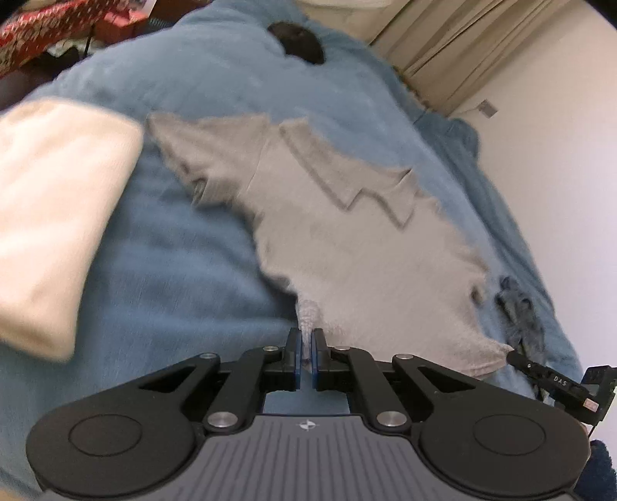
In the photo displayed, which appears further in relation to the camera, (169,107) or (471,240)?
(471,240)

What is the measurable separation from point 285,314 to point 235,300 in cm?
4.8

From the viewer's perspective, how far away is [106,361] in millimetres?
106

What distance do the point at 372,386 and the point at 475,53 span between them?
83.54 inches

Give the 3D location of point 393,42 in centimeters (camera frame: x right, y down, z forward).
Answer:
(51.2, -138.4, 128.2)

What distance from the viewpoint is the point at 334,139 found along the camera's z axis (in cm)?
48.5

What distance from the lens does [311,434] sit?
0.06 m

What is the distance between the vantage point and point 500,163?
127.0 cm

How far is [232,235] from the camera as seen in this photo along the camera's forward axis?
0.797 feet

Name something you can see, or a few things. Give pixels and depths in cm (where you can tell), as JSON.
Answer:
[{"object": "plain pale wall", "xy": [559, 154]}, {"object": "shirt", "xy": [347, 247], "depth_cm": 33.8}, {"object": "blue blanket", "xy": [162, 278], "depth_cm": 15.9}]

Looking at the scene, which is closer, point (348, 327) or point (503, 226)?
point (348, 327)

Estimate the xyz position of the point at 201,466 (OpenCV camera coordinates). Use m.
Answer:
(-0.021, 0.038, 0.044)

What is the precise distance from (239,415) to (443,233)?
0.53m

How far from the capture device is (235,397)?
0.07 meters

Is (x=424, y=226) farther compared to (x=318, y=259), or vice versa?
(x=424, y=226)

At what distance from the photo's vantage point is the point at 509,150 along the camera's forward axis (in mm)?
1222

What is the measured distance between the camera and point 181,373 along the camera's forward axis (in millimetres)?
83

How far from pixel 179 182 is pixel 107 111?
0.13 meters
